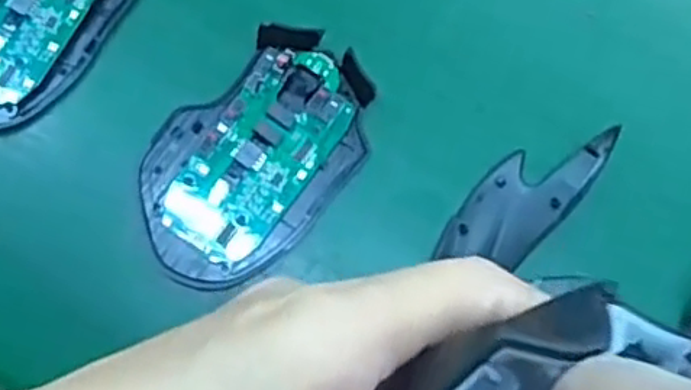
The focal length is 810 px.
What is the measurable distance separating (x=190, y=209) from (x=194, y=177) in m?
0.013

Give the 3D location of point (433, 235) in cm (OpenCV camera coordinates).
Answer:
(3.6, 1.6, 34.4)

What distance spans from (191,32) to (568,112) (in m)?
0.167

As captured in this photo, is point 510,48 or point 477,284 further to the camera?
point 510,48

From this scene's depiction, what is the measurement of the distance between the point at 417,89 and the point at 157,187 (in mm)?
121

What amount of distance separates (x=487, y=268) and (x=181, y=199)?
0.173 metres

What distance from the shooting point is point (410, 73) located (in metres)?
0.360

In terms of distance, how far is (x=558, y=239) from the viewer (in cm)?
34.1

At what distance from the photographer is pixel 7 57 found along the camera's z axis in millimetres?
340

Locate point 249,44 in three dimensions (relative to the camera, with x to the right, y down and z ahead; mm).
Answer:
(-43, -67, 357)

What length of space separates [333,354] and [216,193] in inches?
7.24

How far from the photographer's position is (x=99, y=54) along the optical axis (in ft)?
1.144

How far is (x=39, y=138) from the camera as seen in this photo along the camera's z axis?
0.344m

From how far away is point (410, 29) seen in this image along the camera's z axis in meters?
0.366

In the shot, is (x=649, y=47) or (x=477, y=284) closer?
(x=477, y=284)

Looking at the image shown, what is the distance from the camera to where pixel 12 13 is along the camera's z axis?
342 mm

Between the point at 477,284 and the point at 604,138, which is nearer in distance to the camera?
the point at 477,284

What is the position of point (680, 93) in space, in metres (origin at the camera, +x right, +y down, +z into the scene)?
(0.140, -0.044, 0.359)

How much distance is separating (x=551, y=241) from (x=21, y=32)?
24.2cm

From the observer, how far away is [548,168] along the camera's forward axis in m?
0.350

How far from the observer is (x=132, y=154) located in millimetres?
340
